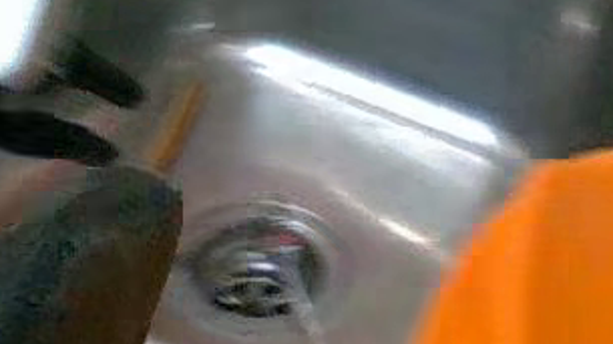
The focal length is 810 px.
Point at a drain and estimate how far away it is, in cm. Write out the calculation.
Pixel: (258, 268)
Endpoints: (190, 270), (322, 264)
Apparent span = √((322 − 190)² + (270 − 264)²) = 132 px
Real span ≈ 7.8 cm
Distance from the camera = focal length × real span ÷ apparent span = 810 × 7.8 ÷ 132 = 47.9 cm
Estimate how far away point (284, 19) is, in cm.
58.9
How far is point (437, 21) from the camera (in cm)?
54.4
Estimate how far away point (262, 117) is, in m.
0.566
